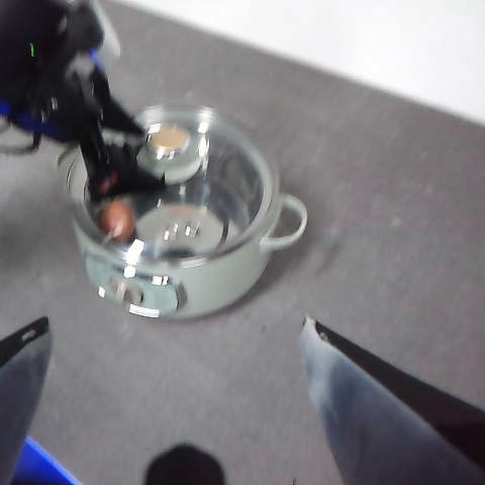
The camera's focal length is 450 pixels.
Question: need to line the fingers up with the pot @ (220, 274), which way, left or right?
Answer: Right.

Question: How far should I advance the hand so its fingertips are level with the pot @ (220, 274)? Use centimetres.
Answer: 31.2 centimetres.

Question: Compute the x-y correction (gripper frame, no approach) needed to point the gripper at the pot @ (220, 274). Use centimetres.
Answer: Right by 4.5 centimetres / down by 13.1 centimetres.

